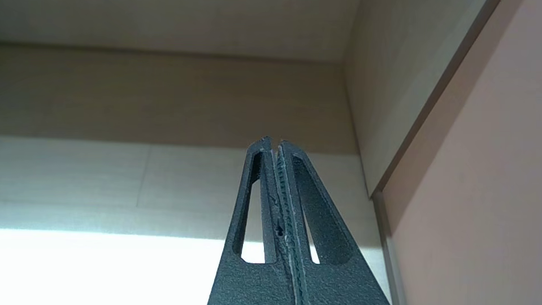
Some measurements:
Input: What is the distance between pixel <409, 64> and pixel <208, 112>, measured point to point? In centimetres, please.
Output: 54.1cm
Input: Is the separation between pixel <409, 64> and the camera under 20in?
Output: no
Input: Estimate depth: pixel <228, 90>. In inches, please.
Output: 43.0in
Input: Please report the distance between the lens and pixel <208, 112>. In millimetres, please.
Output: 1032mm
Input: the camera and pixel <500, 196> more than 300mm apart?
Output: yes
